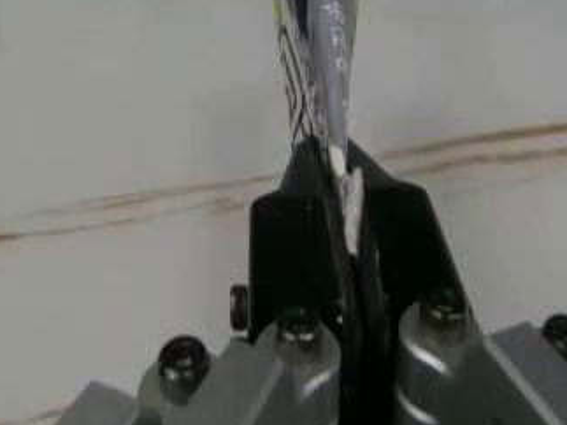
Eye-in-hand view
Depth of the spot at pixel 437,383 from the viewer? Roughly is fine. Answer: about 90 mm
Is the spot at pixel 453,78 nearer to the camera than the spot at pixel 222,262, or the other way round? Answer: the spot at pixel 222,262
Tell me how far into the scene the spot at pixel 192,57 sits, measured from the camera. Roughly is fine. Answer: about 314 mm
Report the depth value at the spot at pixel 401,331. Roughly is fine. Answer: about 93 mm
